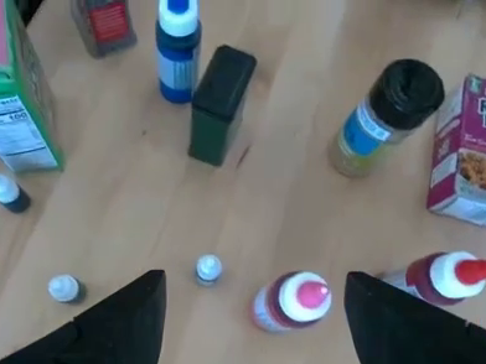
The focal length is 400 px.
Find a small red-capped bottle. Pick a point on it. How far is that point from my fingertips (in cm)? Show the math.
Where the fingertips would meet: at (262, 289), depth ~ 10.9 cm
Small red-capped bottle: at (445, 277), depth ~ 24.3 cm
Ahead = object depth - fingertip depth = 24.3 - 10.9 = 13.4 cm
Right of the fingertips ~ 12.4 cm
Down from the fingertips ~ 1.6 cm
Distance = sqrt(ahead**2 + right**2 + down**2) = sqrt(13.4**2 + 12.4**2 + 1.6**2) = 18.3 cm
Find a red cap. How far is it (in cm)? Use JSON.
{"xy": [474, 270], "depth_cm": 23.0}
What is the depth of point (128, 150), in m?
0.348
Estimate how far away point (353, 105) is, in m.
0.383
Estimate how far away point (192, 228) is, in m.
0.333
